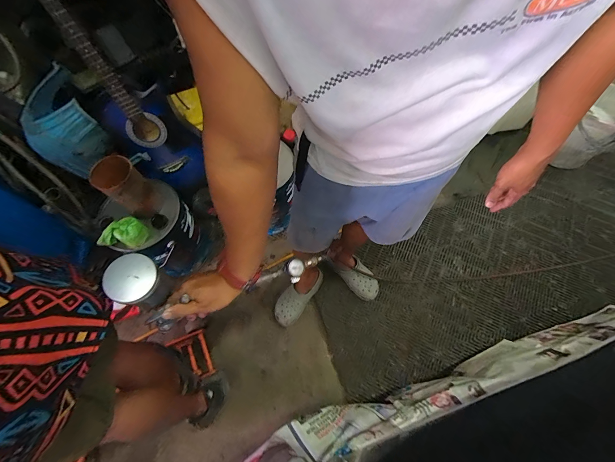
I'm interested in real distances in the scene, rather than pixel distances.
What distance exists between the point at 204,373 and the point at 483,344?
3.641ft

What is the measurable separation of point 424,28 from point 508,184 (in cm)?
43.6

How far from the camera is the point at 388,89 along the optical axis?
30.1 centimetres

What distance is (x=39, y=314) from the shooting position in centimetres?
36.0

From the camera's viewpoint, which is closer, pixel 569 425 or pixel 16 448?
pixel 16 448

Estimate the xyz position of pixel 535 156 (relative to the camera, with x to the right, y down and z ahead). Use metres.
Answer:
(0.394, -0.129, 0.497)

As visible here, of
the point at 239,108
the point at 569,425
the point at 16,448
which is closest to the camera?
the point at 239,108

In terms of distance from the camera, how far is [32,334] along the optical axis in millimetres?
348

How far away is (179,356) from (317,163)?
36.41 inches

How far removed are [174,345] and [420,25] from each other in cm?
121.5

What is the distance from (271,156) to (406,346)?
1.114m

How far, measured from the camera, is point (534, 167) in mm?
505

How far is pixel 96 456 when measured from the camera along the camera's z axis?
3.499ft

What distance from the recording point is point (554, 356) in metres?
0.851

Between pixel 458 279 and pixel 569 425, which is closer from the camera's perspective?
pixel 569 425

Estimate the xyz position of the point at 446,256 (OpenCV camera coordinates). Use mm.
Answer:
(655, 120, 1359)

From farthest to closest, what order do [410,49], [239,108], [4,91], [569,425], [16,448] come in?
[4,91] → [569,425] → [16,448] → [239,108] → [410,49]

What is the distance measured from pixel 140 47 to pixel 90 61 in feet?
0.879

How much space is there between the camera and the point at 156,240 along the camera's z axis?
989 mm

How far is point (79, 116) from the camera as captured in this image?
863 millimetres

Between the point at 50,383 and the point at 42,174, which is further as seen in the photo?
the point at 42,174

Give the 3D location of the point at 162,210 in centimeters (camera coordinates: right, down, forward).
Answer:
(-53.1, -7.5, 106.0)

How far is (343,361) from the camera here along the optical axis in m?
1.206
